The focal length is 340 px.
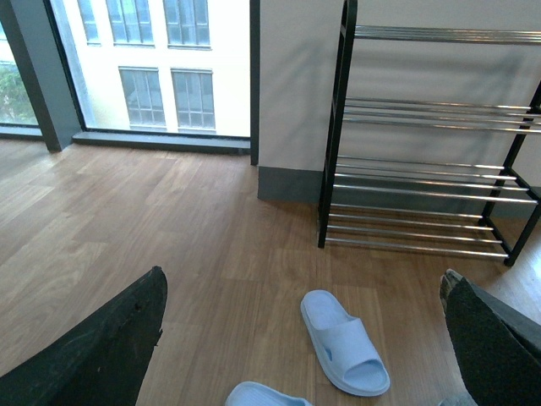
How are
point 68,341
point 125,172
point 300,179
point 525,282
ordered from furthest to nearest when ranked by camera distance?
point 125,172 → point 300,179 → point 525,282 → point 68,341

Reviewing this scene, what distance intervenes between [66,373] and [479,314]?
9.0 cm

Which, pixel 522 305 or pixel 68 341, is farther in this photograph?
pixel 522 305

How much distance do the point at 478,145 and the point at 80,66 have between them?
1.692 m

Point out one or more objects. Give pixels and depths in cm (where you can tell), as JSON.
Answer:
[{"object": "rack", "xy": [423, 182]}, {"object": "slipper", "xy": [341, 342], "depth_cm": 60.3}]

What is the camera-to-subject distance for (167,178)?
4.003 ft

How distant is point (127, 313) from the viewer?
0.078m

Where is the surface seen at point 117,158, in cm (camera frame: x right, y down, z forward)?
(-61.7, -19.6, 136.5)

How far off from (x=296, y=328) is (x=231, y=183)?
2.100 feet

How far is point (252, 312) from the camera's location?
0.705 m

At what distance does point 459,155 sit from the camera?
35.67 inches

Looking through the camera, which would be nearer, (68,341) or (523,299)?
(68,341)

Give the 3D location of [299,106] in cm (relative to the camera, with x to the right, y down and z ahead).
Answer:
(7.8, -26.2, 88.5)

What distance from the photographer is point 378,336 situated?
2.171 feet

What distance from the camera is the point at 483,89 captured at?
784 mm

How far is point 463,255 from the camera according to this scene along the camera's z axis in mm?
857

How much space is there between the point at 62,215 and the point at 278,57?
77.6 cm

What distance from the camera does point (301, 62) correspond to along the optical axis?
0.817 meters
